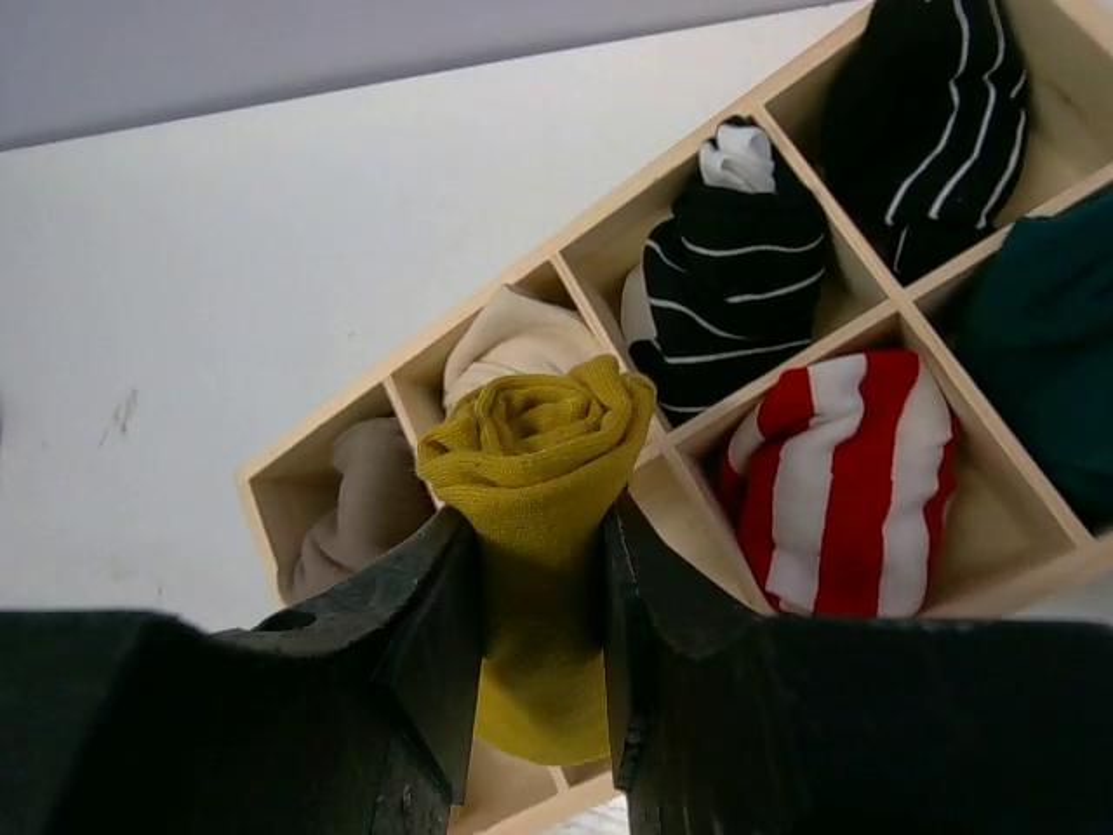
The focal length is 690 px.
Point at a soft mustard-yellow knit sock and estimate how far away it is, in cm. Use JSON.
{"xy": [534, 453], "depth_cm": 12.0}
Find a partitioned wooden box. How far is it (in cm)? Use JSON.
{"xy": [1018, 547], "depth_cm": 18.5}
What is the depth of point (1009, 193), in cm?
19.4
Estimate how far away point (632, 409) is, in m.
0.13
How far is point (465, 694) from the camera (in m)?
0.11
